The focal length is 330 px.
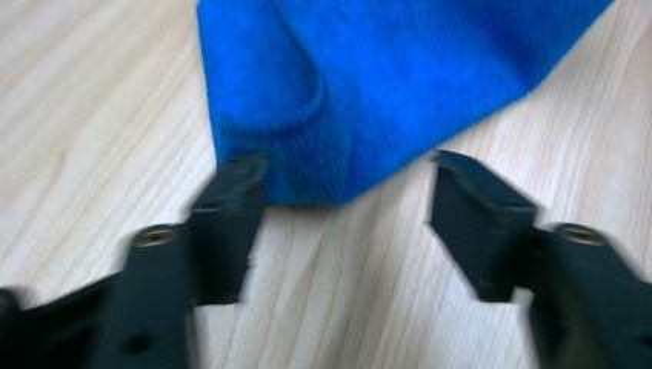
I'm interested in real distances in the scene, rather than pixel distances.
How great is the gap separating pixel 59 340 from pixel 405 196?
4.73 inches

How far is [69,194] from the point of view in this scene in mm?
152

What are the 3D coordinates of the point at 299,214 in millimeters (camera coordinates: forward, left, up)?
(142, 11, -13)

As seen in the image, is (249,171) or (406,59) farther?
(406,59)

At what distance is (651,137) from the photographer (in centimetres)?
14.9

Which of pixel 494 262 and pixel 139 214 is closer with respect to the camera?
pixel 494 262

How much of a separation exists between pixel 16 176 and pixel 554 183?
24.7cm

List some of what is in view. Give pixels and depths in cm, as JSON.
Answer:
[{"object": "blue cloth", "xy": [369, 85], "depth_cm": 16.4}]

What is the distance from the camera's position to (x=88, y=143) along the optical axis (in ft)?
0.537

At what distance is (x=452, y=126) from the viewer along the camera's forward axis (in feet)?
0.503

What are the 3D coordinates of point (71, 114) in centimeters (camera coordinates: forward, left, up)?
(17.2, 13.2, 3.6)

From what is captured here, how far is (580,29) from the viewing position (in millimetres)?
147

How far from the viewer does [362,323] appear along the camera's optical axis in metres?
0.123

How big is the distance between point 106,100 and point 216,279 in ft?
0.483

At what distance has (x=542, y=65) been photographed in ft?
0.520

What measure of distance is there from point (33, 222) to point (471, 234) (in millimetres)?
179

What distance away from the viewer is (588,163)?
146 millimetres

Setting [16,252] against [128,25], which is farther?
[128,25]
